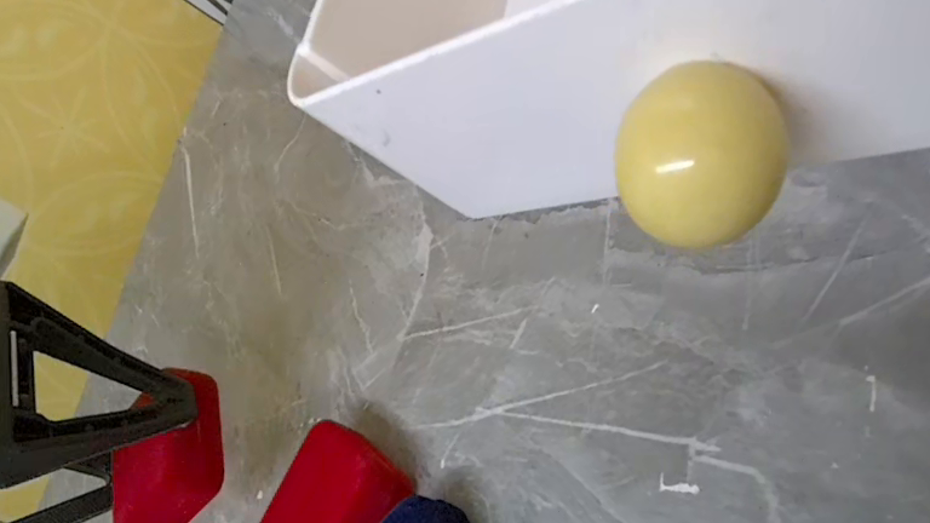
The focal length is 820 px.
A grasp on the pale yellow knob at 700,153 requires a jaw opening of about three centimetres.
